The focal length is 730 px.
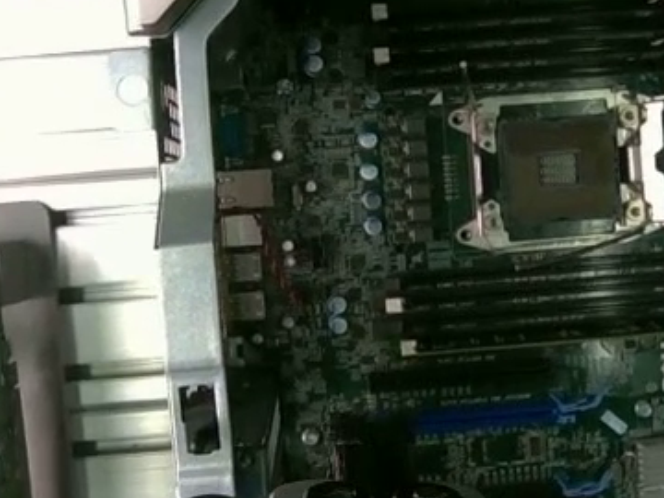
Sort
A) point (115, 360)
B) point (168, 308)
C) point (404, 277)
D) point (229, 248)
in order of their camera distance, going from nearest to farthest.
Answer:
point (168, 308), point (229, 248), point (404, 277), point (115, 360)

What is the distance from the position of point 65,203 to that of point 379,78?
0.170 meters

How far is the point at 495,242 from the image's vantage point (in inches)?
13.90

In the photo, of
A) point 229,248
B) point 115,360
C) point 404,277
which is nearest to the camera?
point 229,248

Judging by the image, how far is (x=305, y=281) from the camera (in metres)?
0.352

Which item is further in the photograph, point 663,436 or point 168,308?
point 663,436

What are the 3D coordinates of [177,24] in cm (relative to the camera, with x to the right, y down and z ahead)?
(-4.6, -6.7, 21.3)

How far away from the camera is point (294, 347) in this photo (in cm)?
35.5

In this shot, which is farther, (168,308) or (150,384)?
(150,384)

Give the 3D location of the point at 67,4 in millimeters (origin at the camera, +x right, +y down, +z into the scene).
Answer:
(-135, -124, 363)

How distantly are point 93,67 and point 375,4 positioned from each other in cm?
14.7

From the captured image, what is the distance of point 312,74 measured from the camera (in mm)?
346

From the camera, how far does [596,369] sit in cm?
36.0

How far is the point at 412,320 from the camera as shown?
34.8 centimetres

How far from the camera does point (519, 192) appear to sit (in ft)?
1.152

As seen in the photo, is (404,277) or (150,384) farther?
(150,384)

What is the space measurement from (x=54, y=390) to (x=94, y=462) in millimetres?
43

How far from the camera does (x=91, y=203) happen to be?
0.368m

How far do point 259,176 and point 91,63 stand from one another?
0.118 m

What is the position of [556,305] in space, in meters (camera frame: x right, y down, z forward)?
(0.109, 0.027, 0.355)

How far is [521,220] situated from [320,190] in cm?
9.8

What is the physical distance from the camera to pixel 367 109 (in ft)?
1.143

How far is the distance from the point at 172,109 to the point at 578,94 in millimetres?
218
